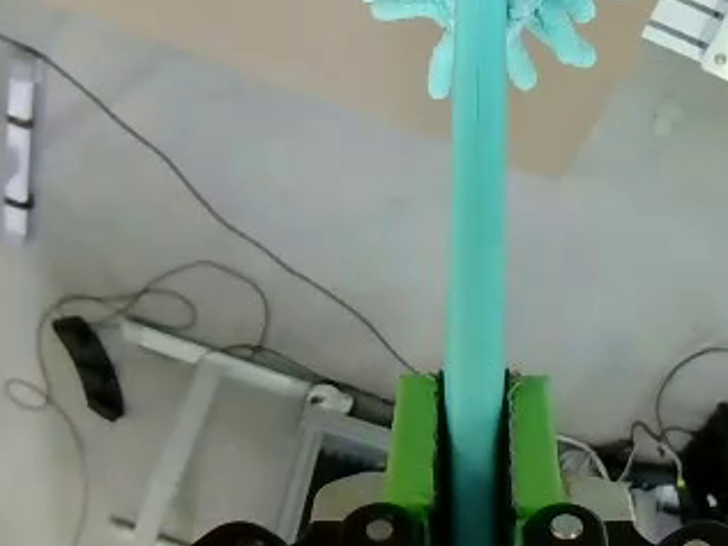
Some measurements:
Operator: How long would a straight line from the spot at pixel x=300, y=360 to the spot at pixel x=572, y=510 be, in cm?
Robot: 191.6 cm
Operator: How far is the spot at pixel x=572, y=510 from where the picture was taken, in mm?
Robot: It's roughly 110 mm from the lens.
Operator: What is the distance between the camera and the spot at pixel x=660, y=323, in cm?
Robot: I'd say 175.6 cm.
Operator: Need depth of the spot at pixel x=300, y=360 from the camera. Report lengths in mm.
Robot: That's 2008 mm.
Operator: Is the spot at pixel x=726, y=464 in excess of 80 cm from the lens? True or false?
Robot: true
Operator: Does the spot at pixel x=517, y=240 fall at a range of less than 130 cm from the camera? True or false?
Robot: false
